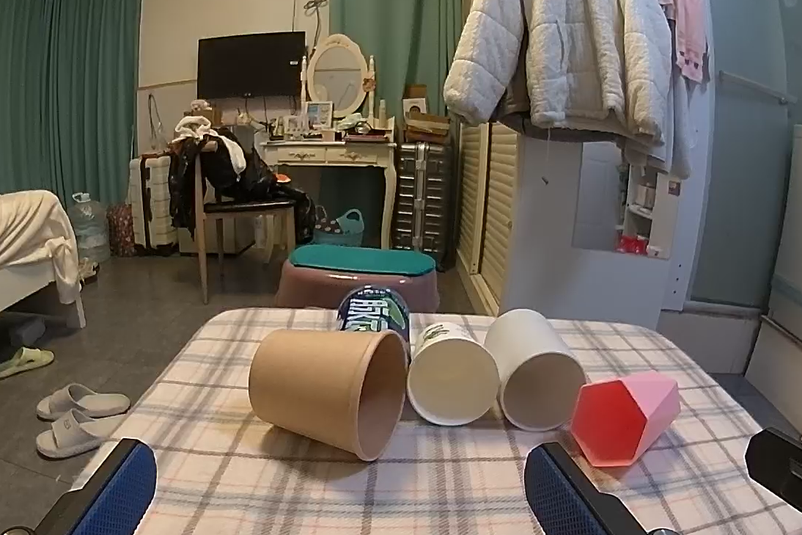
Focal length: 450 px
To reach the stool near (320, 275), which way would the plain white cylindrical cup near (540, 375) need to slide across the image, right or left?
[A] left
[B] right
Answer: A
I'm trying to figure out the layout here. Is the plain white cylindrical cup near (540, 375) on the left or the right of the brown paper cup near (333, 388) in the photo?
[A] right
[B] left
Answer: A
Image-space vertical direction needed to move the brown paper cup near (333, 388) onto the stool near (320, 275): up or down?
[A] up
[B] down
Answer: A
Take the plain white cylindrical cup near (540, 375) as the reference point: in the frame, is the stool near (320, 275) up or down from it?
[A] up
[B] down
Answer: A
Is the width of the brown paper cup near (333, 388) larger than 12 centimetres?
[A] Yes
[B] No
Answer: B
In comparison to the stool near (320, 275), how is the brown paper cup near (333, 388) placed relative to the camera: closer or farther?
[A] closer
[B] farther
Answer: A
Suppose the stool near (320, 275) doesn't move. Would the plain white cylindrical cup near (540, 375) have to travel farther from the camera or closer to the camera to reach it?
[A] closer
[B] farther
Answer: B
